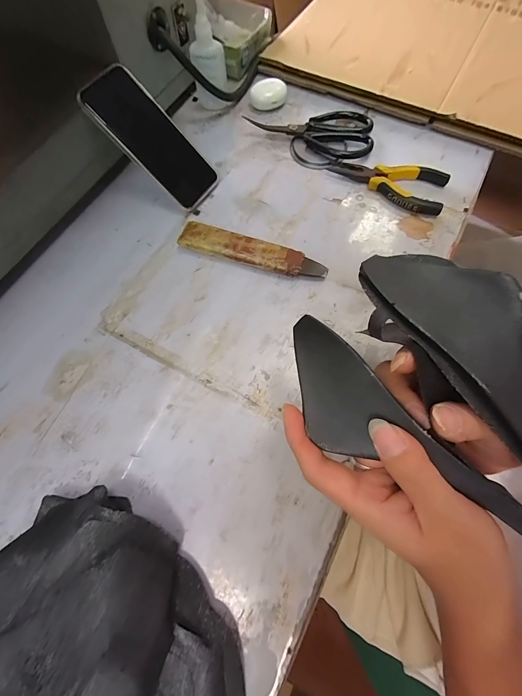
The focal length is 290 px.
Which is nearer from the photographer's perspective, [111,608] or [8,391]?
[111,608]

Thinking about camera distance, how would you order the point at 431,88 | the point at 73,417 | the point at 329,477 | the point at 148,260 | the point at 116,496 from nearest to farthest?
the point at 329,477 < the point at 116,496 < the point at 73,417 < the point at 148,260 < the point at 431,88

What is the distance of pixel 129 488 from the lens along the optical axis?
279 mm

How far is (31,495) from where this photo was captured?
0.278 meters

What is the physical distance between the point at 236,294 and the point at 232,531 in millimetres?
251

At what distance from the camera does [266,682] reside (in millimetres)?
230

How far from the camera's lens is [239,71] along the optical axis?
1.548 feet

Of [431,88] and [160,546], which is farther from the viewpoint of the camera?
[431,88]

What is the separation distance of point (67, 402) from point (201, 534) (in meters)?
0.197

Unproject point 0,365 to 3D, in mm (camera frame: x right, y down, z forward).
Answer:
(-298, 20, 328)

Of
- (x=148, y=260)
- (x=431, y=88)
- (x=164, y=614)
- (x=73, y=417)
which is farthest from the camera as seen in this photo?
(x=431, y=88)

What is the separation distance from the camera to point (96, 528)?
23.1 centimetres

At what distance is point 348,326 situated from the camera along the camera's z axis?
12.99 inches

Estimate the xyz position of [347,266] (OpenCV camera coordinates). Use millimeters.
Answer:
(108, -101, 356)

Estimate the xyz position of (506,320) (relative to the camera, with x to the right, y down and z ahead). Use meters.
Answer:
(0.150, -0.017, 0.175)

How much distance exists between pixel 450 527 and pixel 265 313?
251mm

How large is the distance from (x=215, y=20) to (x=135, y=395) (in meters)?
0.620

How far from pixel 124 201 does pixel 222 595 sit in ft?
1.560

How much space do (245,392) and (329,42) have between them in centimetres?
61.8

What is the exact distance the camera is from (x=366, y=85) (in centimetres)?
42.6

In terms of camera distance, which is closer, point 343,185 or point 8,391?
point 8,391

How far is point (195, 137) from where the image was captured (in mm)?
439

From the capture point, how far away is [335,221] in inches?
15.06
